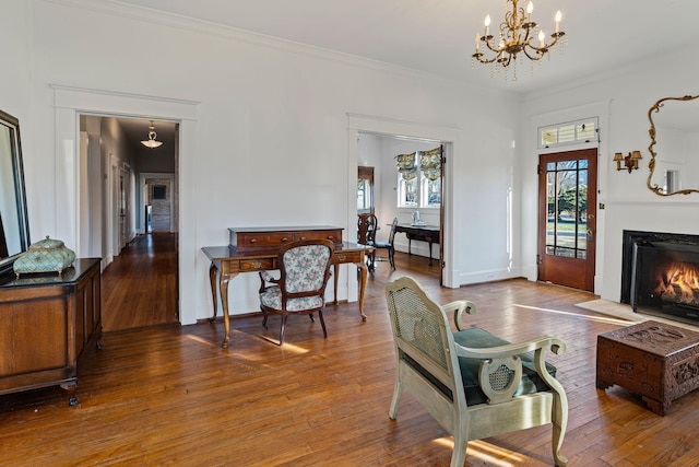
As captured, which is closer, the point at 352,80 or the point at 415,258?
the point at 352,80

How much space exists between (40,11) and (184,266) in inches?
101

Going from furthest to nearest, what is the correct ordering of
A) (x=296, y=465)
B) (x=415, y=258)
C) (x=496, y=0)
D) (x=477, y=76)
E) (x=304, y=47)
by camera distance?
(x=415, y=258)
(x=477, y=76)
(x=304, y=47)
(x=496, y=0)
(x=296, y=465)

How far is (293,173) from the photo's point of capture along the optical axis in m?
4.51

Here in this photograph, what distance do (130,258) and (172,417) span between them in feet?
23.4

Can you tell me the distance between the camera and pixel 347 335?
371 centimetres

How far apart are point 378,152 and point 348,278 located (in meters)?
6.45

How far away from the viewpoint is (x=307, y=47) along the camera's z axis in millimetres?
4473

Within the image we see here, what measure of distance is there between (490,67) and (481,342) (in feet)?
14.0

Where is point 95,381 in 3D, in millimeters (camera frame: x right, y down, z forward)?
(-1805, 1048, 2719)

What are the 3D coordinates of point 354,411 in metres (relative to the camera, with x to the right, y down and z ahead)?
(0.03, 1.10, 2.36)

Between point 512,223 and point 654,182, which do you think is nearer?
point 654,182

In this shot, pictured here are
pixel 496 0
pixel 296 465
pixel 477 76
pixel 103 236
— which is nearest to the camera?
pixel 296 465

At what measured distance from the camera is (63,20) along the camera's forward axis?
343cm

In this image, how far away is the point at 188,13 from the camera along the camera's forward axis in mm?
3736

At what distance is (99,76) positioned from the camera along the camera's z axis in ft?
11.7

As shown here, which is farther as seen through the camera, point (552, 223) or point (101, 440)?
point (552, 223)

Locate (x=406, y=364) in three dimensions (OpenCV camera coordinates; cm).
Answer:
(33, 75, 219)

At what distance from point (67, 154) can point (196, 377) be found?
239cm

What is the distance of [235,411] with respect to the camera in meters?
2.34

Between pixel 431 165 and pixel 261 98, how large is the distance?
5264 mm

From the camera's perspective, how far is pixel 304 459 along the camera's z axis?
75.0 inches

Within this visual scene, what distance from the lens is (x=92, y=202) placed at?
639 cm
